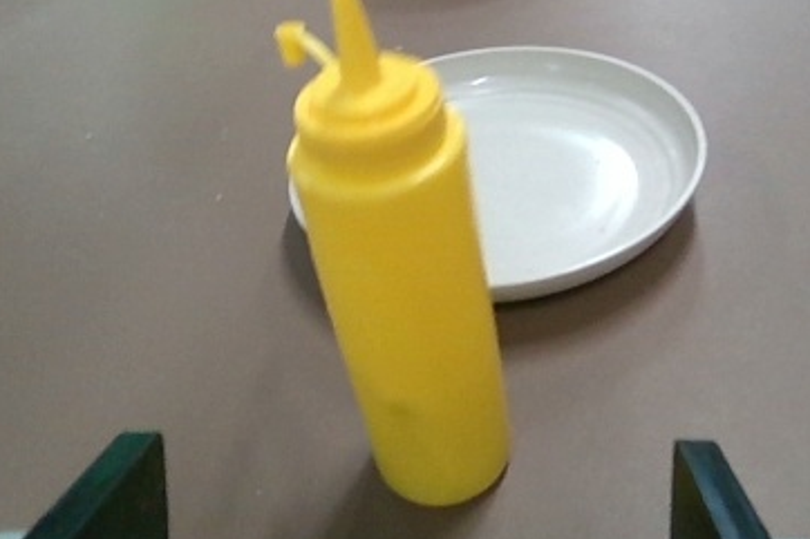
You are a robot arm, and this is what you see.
How far left or right should I steer the arm to line up with the yellow bottle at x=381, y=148, in mm? No need to be exact.
13 mm left
Please report the distance between the lens and the yellow bottle. In mm, please. No need to be exact.
207 mm
How big a vertical shift, in the tool frame, aims the gripper at the yellow bottle, in mm? No need to be exact.
53 mm up
